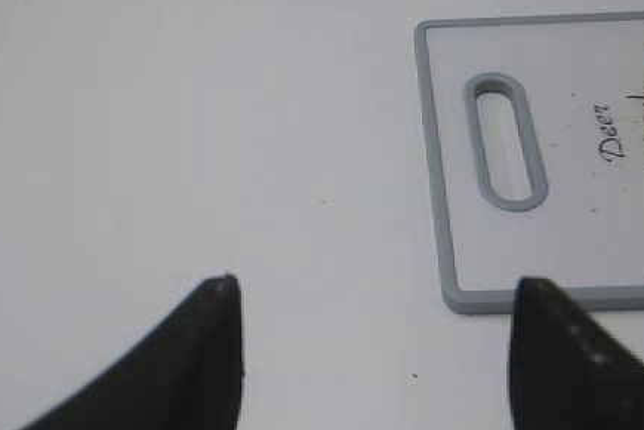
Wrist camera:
Q: Horizontal alignment with the board at column 552, row 249 requires moving which way, left or right?
A: right
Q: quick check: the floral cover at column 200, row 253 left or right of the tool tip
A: Floral cover not found.
